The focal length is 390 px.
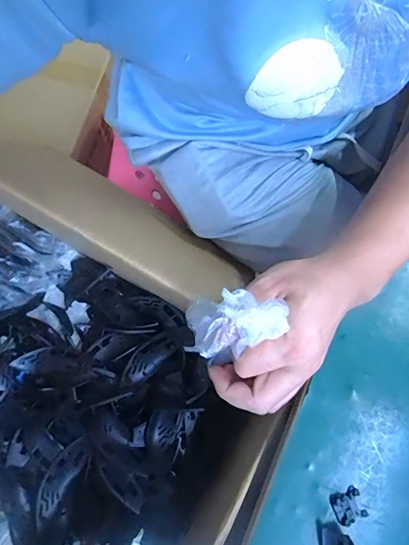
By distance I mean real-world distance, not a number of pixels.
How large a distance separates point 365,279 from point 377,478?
0.16m

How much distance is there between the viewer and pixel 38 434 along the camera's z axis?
456 mm

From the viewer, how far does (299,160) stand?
1.474 feet

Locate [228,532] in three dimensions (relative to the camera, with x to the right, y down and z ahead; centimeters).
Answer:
(2.0, 22.1, 32.8)

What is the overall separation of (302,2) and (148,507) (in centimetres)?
49.4

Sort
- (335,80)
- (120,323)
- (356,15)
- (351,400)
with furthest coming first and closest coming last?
1. (120,323)
2. (351,400)
3. (335,80)
4. (356,15)

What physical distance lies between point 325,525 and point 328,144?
0.39m

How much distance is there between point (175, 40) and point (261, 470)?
0.34m

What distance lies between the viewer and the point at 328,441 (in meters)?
0.33

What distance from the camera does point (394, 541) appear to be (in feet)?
1.01

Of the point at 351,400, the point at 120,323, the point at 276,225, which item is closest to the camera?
the point at 351,400

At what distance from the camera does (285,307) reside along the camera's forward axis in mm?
266

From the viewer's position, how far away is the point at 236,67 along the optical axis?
278mm

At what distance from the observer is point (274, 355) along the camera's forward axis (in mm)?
280

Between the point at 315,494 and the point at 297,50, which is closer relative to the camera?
the point at 297,50

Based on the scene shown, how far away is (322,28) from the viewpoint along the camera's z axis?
0.28 m

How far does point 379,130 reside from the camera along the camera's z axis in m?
0.49

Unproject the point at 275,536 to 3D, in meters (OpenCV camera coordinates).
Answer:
(0.058, 0.214, 0.314)

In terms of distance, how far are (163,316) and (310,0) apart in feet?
1.14

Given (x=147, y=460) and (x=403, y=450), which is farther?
(x=147, y=460)

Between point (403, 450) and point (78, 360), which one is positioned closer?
point (403, 450)

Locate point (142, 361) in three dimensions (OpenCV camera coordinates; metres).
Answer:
(-0.075, 0.108, 0.467)

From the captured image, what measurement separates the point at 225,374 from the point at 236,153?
24.9 centimetres
